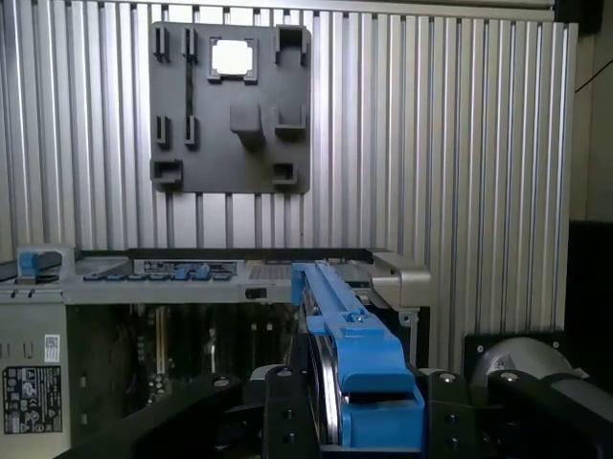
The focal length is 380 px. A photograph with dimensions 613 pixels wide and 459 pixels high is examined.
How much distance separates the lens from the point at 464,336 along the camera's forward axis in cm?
55.5

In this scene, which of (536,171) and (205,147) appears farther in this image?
(536,171)

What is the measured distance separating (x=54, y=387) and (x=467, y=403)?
15.20 inches

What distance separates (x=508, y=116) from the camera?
540mm

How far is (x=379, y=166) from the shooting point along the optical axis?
525mm

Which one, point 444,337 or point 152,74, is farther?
point 444,337

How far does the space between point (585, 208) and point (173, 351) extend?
5.119 feet

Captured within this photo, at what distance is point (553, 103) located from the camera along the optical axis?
547 millimetres

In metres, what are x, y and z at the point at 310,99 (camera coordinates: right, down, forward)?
(0.007, -0.183, 0.513)

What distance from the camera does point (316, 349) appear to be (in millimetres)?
130

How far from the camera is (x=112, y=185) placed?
49.9cm

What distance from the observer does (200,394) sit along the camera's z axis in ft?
0.33

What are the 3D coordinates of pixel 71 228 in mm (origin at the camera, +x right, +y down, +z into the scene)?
(-310, -9, 498)

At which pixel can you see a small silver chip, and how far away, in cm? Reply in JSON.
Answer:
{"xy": [233, 57], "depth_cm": 48.2}

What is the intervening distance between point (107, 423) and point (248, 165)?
35.0 cm

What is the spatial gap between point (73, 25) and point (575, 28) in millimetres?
693

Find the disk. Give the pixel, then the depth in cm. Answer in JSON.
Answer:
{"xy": [350, 335], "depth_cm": 12.1}

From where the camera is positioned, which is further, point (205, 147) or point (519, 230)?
point (519, 230)

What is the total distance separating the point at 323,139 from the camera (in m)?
0.52

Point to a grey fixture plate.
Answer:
(231,123)
